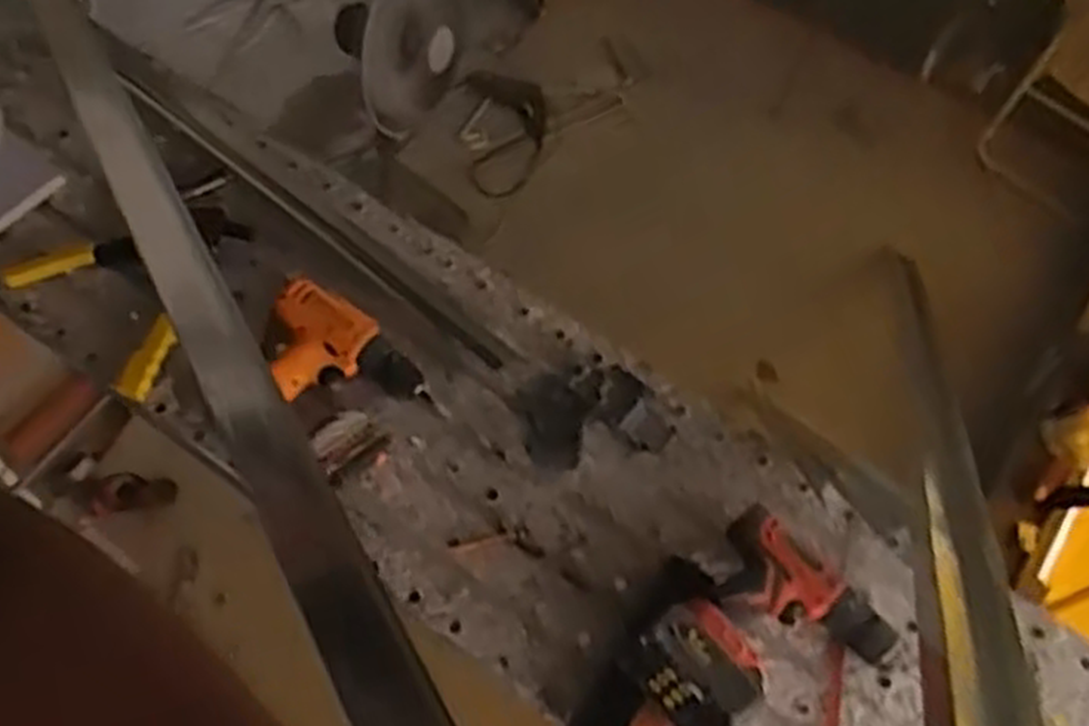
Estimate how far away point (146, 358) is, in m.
1.121
